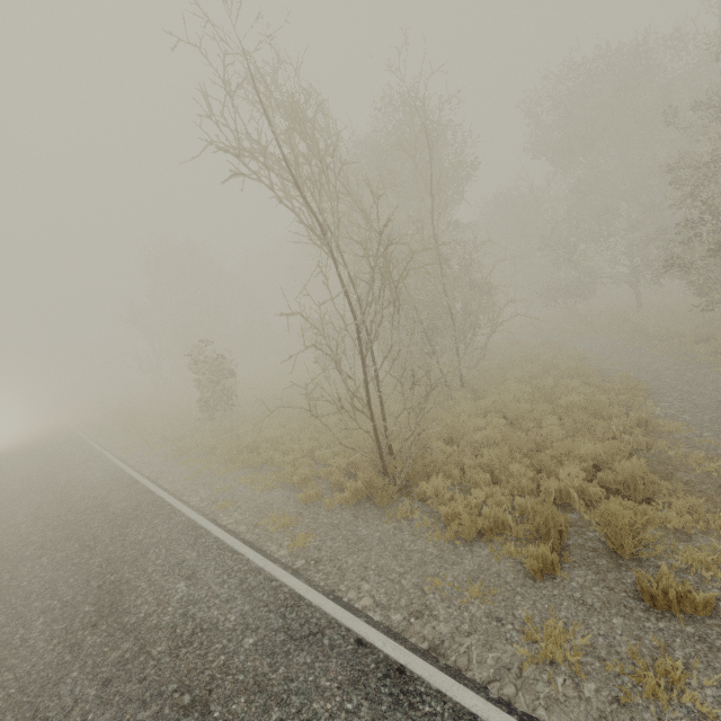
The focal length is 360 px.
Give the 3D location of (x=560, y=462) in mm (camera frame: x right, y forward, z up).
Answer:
(4247, 7656, -2165)

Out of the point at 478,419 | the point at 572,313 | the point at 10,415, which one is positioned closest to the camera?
the point at 478,419

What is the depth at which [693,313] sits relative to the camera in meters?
19.4

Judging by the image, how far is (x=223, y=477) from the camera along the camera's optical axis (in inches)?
400

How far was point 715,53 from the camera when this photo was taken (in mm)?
12250

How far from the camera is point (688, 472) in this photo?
259 inches

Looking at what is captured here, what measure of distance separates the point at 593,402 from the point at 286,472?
796 cm

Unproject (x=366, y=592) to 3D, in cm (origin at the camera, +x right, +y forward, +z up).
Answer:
(9, 499, -321)

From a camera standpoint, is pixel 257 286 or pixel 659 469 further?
pixel 257 286

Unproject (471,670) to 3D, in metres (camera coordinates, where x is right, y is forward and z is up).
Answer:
(1.13, 3.68, -3.17)

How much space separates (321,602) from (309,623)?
1.14ft

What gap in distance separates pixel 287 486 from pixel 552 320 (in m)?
24.7

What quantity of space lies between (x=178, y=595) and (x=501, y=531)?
5.00 meters

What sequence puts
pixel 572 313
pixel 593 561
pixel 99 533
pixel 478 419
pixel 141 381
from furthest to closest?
1. pixel 141 381
2. pixel 572 313
3. pixel 478 419
4. pixel 99 533
5. pixel 593 561

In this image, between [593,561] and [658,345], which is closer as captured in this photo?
[593,561]

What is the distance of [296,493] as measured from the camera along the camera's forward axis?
8.30m

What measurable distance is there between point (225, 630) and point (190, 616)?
686mm

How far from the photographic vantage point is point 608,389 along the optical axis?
11.2m

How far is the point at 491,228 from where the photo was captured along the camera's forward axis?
33.5 m

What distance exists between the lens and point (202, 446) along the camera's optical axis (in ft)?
44.2

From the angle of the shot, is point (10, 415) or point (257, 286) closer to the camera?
point (10, 415)

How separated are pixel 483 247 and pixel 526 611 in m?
33.2

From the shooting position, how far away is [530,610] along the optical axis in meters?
4.26
